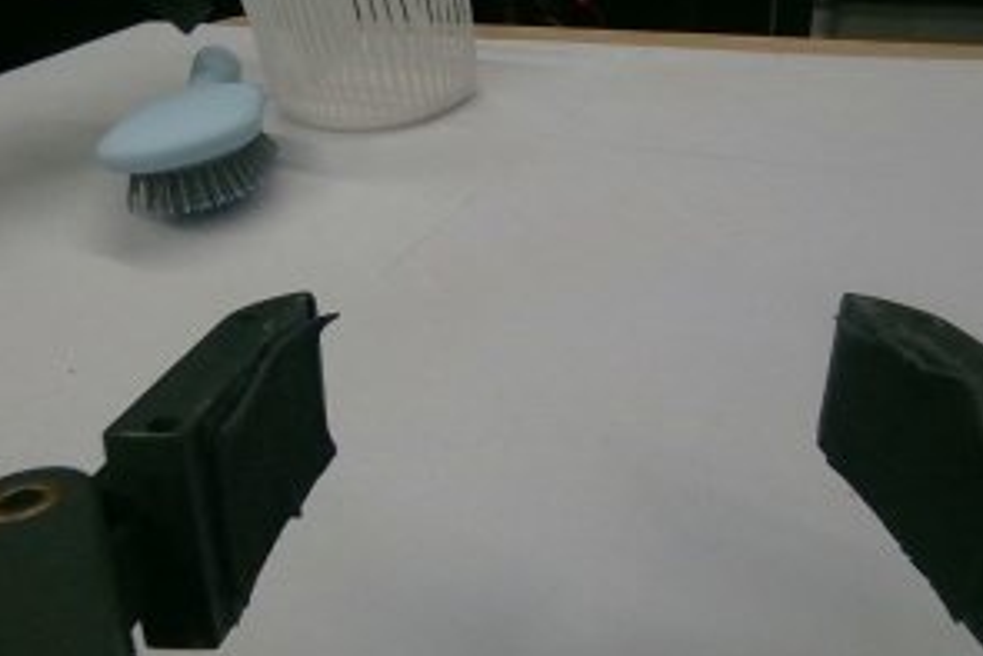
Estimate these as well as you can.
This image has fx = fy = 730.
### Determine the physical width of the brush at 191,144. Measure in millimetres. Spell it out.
Fifty-five millimetres.

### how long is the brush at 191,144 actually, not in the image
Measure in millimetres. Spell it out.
Eighty-two millimetres.

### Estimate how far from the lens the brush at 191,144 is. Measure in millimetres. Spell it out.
Two hundred ninety-four millimetres.

